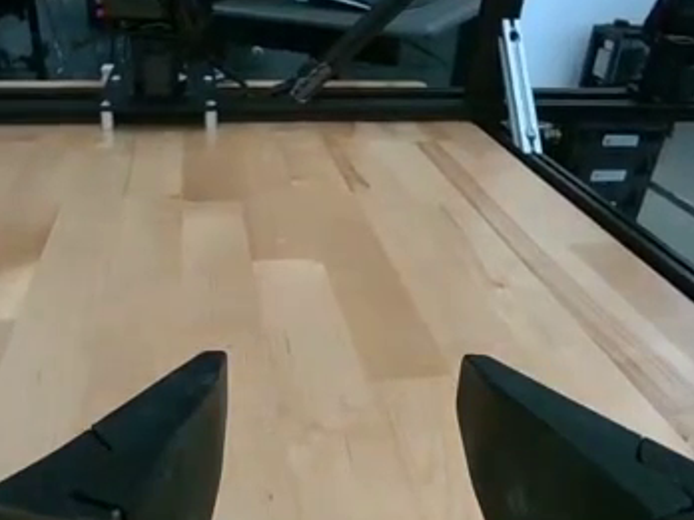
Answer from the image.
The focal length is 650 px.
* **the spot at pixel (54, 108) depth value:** 656 mm
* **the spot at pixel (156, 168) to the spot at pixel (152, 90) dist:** 140 mm
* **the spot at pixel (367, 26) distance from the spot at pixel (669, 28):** 360 mm
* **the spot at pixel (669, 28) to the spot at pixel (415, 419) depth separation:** 463 mm
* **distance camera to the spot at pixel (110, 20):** 620 mm
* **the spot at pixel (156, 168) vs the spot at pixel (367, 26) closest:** the spot at pixel (156, 168)
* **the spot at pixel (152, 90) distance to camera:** 667 mm
